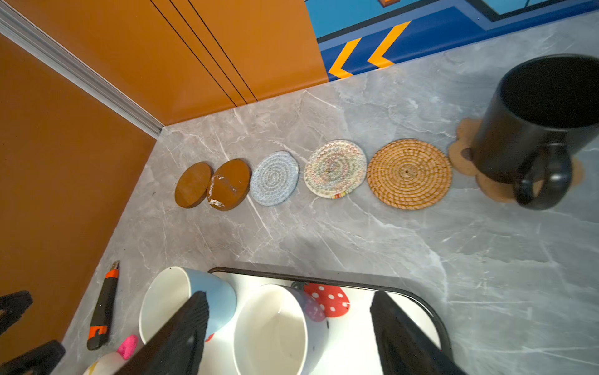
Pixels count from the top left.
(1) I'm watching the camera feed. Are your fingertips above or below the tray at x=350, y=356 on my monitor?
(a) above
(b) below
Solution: a
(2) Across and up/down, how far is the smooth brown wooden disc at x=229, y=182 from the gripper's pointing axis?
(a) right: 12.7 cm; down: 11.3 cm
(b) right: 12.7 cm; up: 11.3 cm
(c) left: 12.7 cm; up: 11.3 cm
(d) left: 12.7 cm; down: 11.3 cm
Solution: d
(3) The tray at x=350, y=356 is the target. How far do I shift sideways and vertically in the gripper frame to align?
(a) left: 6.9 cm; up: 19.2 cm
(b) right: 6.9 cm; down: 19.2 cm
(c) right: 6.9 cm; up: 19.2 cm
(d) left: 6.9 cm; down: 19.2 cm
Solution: b
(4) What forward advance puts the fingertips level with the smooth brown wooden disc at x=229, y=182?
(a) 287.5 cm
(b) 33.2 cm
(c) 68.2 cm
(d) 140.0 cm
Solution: b
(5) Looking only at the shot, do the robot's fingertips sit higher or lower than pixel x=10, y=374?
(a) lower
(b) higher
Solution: b
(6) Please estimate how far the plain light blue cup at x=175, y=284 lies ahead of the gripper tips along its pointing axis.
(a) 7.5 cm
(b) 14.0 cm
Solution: b
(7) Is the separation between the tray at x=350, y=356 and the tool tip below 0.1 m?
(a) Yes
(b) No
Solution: b
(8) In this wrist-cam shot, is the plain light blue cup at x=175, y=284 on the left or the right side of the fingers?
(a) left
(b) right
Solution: a
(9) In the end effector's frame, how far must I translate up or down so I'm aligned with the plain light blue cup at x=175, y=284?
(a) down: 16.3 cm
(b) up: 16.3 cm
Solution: a
